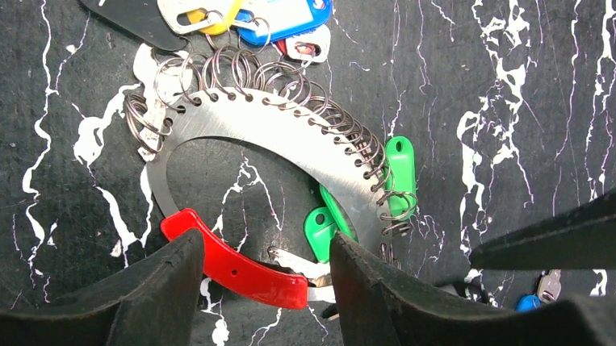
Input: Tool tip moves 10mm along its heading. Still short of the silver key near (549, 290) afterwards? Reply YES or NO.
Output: YES
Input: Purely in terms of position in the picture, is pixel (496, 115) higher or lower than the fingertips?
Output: higher
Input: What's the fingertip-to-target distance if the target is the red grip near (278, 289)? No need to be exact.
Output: 35mm
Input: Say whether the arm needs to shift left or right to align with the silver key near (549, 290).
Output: right
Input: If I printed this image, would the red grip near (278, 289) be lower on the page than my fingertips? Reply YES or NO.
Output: YES
